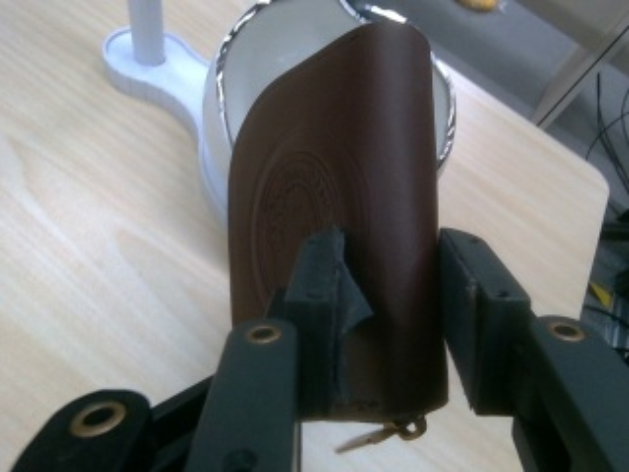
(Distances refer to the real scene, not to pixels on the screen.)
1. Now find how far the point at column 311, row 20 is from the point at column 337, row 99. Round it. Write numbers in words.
fourteen centimetres
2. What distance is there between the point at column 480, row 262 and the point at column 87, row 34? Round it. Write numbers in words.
thirty-four centimetres
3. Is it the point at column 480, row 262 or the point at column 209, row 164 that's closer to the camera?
the point at column 480, row 262
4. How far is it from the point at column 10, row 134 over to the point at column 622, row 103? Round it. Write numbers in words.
two hundred twenty-three centimetres
